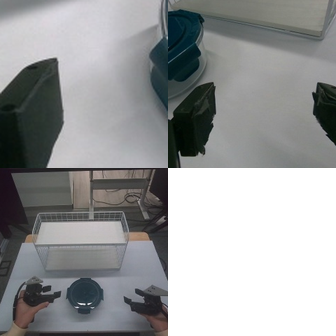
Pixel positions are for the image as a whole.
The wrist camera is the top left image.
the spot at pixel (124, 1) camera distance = 9.7 inches
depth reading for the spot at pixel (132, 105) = 8.0 inches
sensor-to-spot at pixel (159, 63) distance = 6.2 inches
